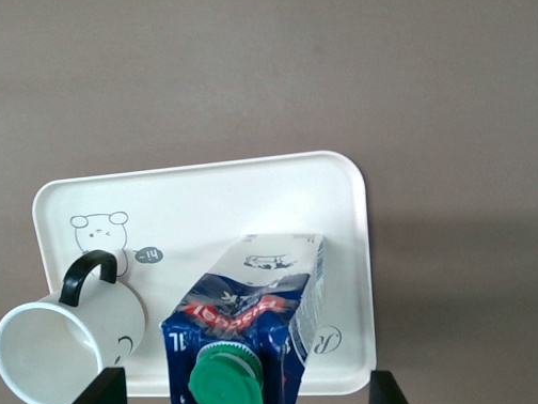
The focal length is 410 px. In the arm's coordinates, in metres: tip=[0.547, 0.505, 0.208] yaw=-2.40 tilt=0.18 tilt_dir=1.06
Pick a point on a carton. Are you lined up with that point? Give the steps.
Carton: at (239, 325)
Going straight down, the gripper lands at: (254, 375)
Gap right in the picture ≈ -0.013 m
Gap up in the picture ≈ 0.009 m
Picture right, in the arm's axes = (cos(yaw), sin(yaw)) = (cos(-2.40), sin(-2.40)) = (-0.737, -0.675)
Picture up, in the arm's axes = (-sin(yaw), cos(yaw)) = (0.675, -0.737)
Move = gap right × picture right + gap up × picture up = -0.013 × (-0.737, -0.675) + 0.009 × (0.675, -0.737) = (0.016, 0.002) m
Target = tip + move = (0.547, 0.505) + (0.016, 0.002) = (0.563, 0.507) m
Distance to move = √(0.016² + 0.002²) = 0.016 m
Lined up (within 0.02 m)? 0.016 < 0.02, so yes
